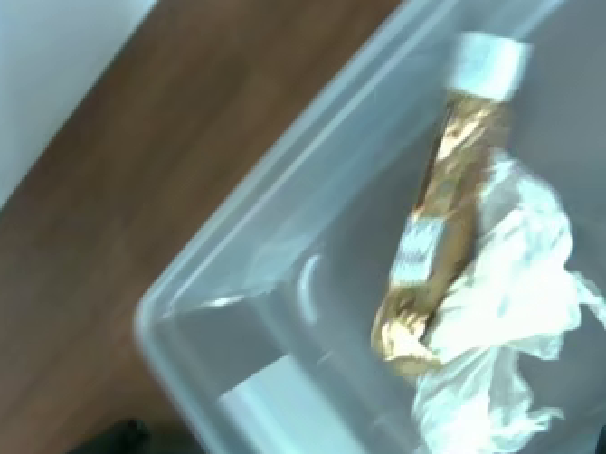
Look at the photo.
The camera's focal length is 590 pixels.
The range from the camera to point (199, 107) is 0.367 m.
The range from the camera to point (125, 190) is 0.398 m.
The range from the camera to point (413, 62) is 0.240 m.
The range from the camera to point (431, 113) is 0.297 m.
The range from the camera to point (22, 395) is 0.460 m.
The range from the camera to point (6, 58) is 0.343 m.
